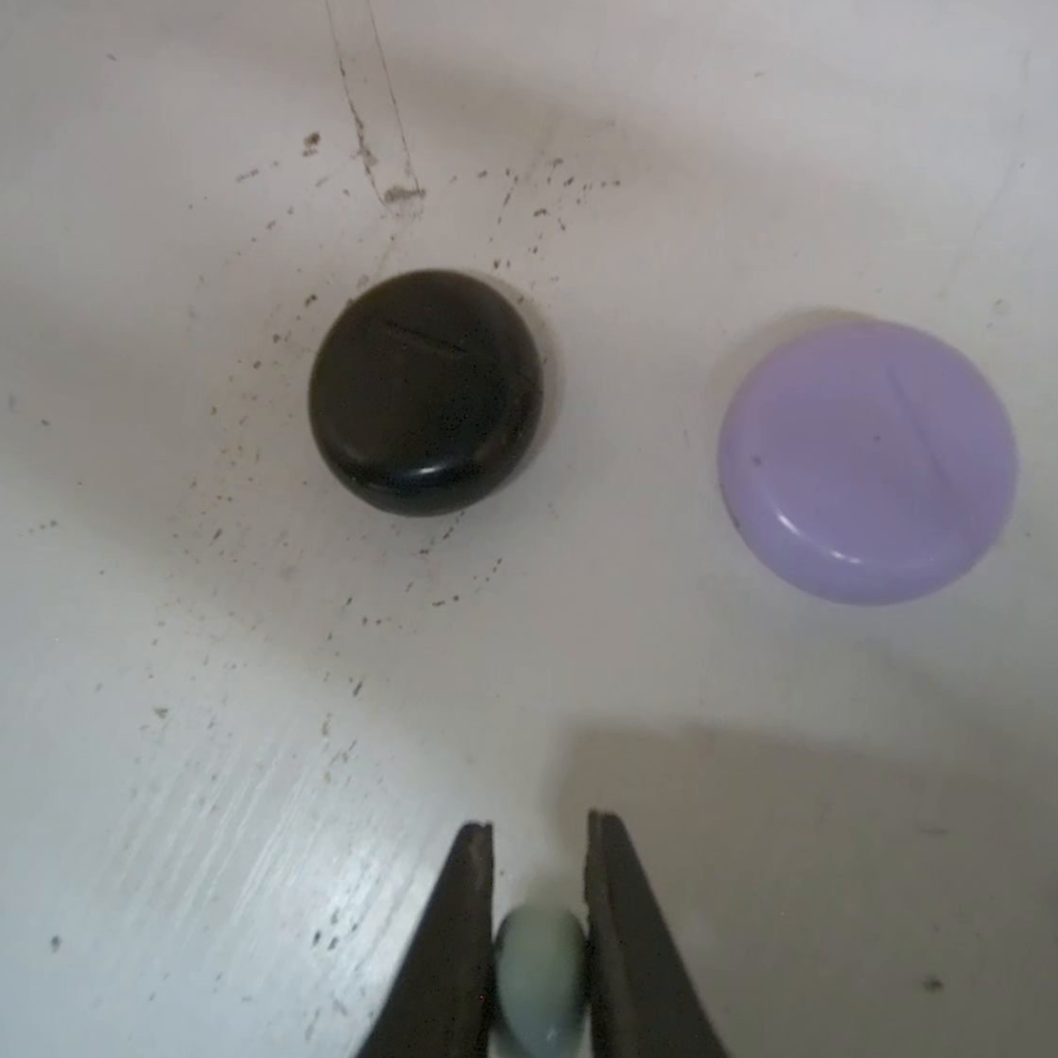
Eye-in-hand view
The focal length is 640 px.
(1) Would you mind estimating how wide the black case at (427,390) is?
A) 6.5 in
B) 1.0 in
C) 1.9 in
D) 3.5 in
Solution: C)
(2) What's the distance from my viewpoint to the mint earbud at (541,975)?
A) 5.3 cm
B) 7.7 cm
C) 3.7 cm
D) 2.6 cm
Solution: B)
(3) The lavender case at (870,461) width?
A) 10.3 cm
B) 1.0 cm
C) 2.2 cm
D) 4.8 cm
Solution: D)
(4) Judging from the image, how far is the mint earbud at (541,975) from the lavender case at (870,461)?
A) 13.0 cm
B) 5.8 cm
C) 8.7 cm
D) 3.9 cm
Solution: C)
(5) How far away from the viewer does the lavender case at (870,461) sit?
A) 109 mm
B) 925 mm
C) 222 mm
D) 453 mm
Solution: A)
